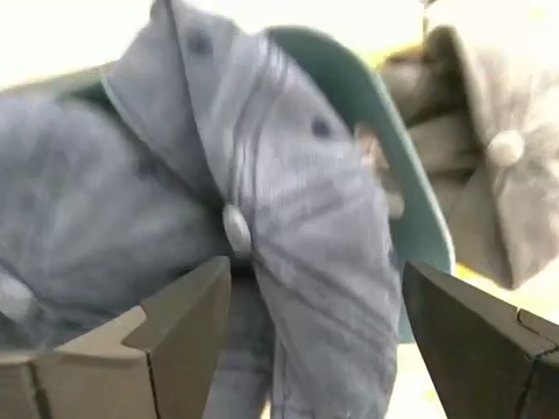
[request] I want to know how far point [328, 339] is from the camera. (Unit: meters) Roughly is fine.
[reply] 0.13 meters or so.
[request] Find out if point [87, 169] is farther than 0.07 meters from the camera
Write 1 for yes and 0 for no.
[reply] 1
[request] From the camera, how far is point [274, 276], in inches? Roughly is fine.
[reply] 5 inches or so.
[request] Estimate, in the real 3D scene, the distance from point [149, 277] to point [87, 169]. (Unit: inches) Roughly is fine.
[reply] Just about 2 inches.
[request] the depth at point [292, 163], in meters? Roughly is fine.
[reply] 0.14 meters or so.
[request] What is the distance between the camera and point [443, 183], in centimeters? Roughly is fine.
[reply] It's about 27 centimeters away.
